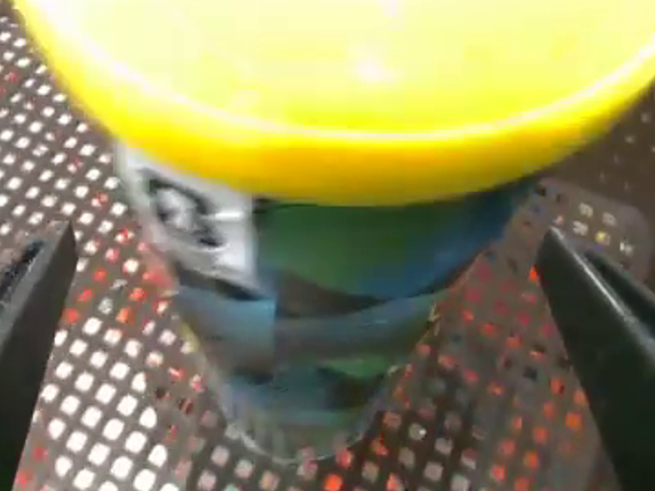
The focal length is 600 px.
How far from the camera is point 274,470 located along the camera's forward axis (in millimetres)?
246

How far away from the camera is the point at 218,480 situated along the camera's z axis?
24.4cm

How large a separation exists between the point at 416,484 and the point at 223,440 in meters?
0.082

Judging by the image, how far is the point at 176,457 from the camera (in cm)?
24.7

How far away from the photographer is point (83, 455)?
9.58 inches

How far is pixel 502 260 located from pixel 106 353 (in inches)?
7.33

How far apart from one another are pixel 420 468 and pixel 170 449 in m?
0.105

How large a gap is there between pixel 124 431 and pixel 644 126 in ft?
0.837

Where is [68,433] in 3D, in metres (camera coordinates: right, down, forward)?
(-0.111, 0.081, 0.246)

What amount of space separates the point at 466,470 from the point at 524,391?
4.3 centimetres

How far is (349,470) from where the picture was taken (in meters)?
0.249

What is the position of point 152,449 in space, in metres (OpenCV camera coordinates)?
(-0.075, 0.087, 0.248)

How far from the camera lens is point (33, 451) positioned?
0.241 metres

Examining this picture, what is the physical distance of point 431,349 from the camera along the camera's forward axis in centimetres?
26.8

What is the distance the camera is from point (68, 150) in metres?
0.295

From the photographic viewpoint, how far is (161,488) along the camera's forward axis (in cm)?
24.2

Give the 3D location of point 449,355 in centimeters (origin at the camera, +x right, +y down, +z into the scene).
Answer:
(5.3, 4.8, 26.9)
